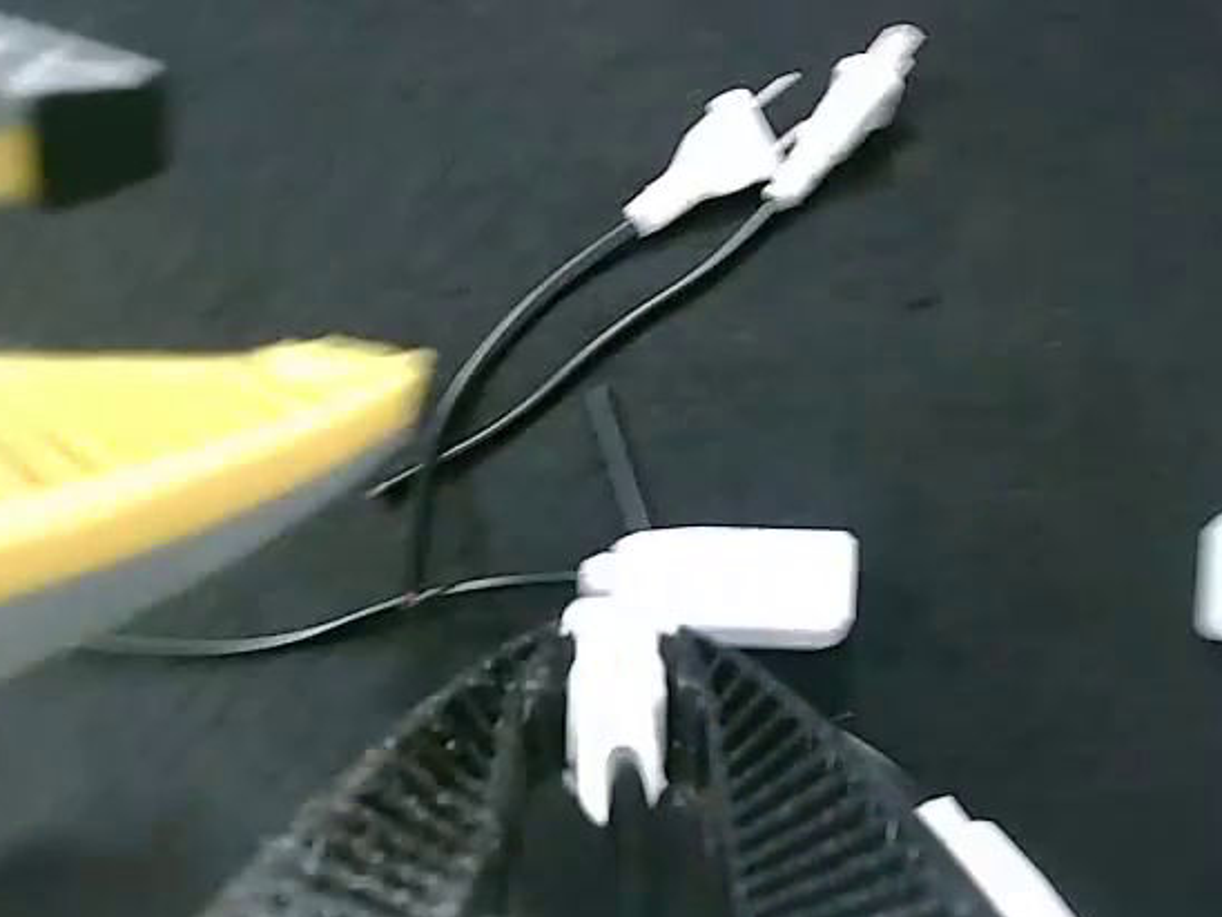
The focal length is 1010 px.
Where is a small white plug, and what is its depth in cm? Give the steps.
Pixel: (728, 155)
Endpoints: (700, 121), (733, 192)
Size in the image = sqrt((733 - 700)**2 + (192 - 121)**2) = 78 px
Physical size ~ 2.0 cm
Depth = focal length * physical size / size in the image = 1010 * 2.0 / 78 = 25.9 cm
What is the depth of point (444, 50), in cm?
28.8
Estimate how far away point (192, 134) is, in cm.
28.3
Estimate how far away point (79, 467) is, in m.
0.077
